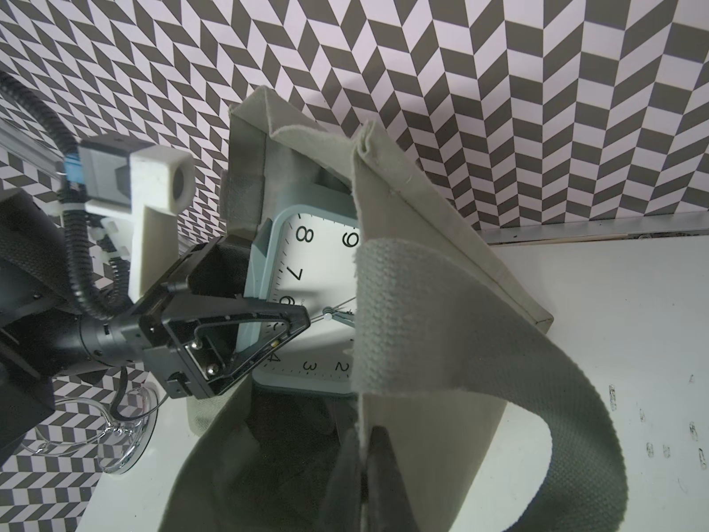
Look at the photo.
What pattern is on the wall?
The wall has a dark and light geometric zigzag pattern.
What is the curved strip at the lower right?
It is a grey-green woven fabric strap, like a bag handle.
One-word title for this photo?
Clock
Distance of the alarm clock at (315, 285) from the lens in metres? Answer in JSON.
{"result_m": 0.218}
